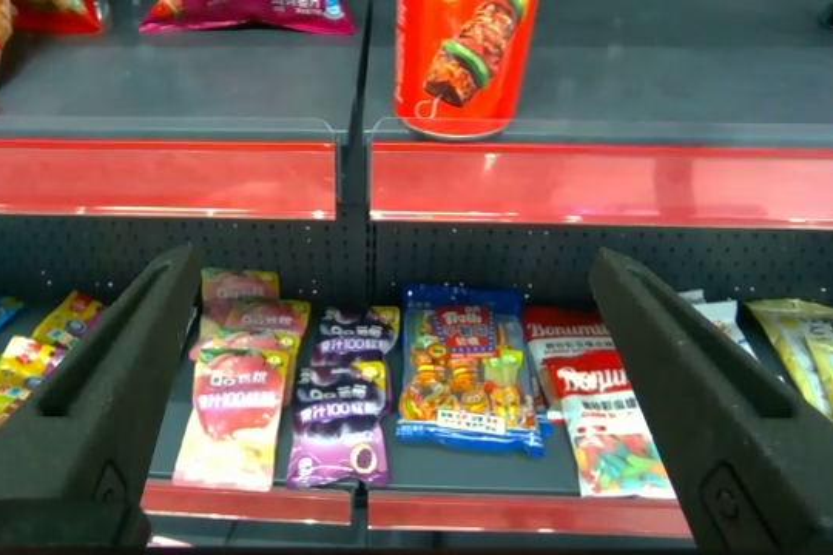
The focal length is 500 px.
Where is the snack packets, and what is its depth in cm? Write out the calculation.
Pixel: (330, 409)
Edge pixels: (296, 392), (392, 401)
Apparent size = √((392 - 296)² + (401 - 392)²) = 96 px
Real size ≈ 11.8 cm
Depth = focal length × real size / apparent size = 500 × 11.8 / 96 = 61.5 cm
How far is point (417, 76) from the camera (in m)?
0.244
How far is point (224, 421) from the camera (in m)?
0.574
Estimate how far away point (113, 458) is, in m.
0.080
